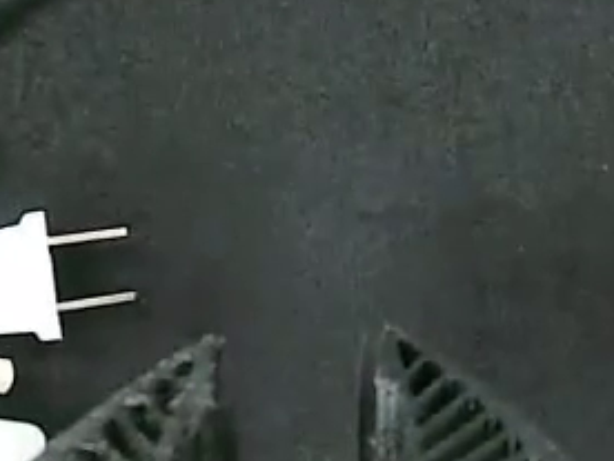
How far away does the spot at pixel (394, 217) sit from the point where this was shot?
0.201 m.
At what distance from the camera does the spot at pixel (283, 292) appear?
0.197 m.
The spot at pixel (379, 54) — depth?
0.206 m.
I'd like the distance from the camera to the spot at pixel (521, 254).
0.200 m.
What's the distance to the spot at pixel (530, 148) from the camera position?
0.204 m.
